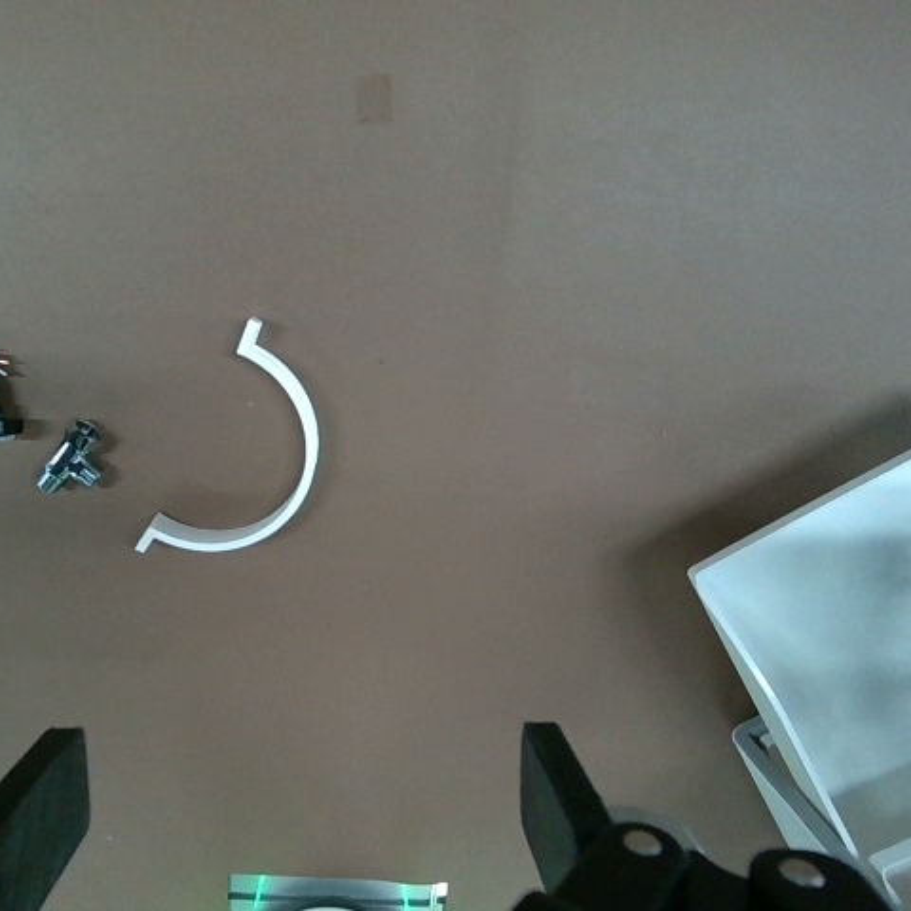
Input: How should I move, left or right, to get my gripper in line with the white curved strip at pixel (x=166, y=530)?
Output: left
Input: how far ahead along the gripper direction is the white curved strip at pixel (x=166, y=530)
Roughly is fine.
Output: 16in
